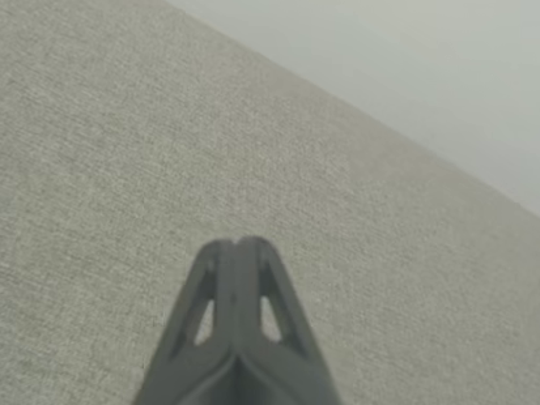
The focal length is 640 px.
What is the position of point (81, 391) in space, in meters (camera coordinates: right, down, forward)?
(-0.059, 0.059, 0.199)

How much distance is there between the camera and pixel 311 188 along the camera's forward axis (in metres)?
0.35

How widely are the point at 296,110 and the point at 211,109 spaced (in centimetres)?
7.7

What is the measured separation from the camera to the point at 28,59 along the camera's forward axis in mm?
299

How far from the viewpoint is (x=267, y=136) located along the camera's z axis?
364mm

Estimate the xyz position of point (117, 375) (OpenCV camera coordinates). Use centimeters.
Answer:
(-5.0, 5.6, 20.9)

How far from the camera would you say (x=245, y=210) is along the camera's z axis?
11.85 inches

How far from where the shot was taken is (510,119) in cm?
69.7

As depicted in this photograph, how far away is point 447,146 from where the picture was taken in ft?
2.36

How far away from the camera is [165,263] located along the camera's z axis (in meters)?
0.25

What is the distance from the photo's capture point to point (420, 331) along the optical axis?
1.006 ft

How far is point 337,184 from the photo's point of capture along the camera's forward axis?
0.36m

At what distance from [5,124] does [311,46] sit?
444 mm

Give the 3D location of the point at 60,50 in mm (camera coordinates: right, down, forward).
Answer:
(-105, -77, 321)

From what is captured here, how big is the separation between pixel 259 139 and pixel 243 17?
326 mm

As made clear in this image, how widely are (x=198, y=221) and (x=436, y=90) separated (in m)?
0.47
